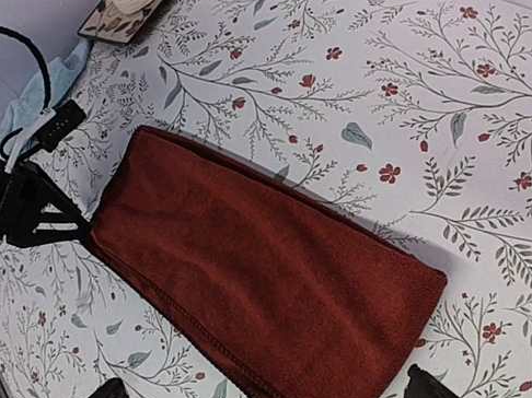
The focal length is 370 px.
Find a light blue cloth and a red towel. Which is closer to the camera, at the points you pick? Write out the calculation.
Light blue cloth: pixel (66, 70), depth ≈ 51.6 cm
Red towel: pixel (309, 311), depth ≈ 26.1 cm
Comparison: 26.1 < 51.6
Answer: red towel
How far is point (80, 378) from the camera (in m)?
0.34
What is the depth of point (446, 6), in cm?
30.7
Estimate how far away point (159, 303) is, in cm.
31.9
